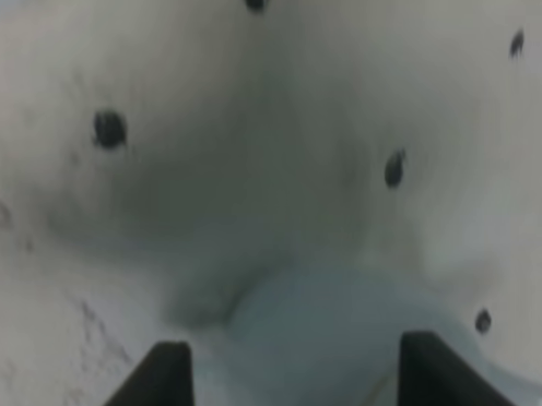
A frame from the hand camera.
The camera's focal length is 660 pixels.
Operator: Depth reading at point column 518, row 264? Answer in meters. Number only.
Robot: 0.289
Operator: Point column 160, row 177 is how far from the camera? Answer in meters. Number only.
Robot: 0.198
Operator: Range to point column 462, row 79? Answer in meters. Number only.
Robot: 0.251
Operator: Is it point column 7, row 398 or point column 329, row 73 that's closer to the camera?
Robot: point column 7, row 398
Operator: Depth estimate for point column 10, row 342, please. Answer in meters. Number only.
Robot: 0.187
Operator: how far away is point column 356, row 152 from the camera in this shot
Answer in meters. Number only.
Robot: 0.233
